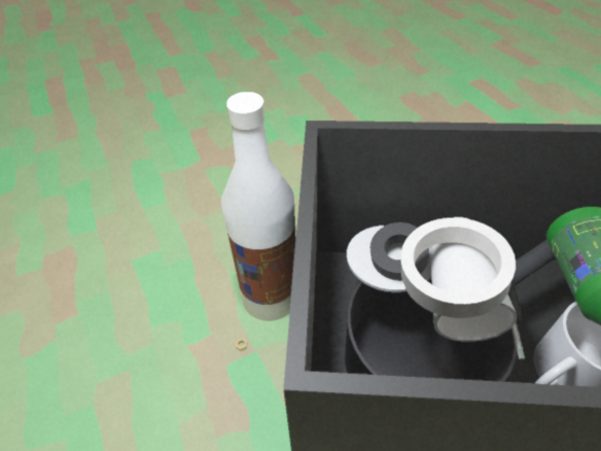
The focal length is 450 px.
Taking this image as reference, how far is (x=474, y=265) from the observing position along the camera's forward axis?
17.03 inches

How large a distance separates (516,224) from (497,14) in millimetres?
801

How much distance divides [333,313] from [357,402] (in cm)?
27.5

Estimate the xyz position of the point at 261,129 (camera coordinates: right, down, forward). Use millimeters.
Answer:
(-34, -83, 388)

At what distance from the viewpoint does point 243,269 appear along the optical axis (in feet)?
1.646

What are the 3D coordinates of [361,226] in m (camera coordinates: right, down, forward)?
(0.082, 0.001, 0.598)

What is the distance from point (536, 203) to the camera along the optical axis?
0.549 meters

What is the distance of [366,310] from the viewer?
56.2 cm

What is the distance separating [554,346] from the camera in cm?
48.5

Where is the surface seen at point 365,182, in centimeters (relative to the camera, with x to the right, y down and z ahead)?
(7.9, -5.1, 53.9)

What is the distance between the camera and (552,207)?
553mm

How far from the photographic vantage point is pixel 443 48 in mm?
1033

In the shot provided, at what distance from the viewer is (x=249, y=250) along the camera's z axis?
0.468 meters

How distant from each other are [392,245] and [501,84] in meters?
0.594

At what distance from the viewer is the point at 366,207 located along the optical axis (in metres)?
0.571
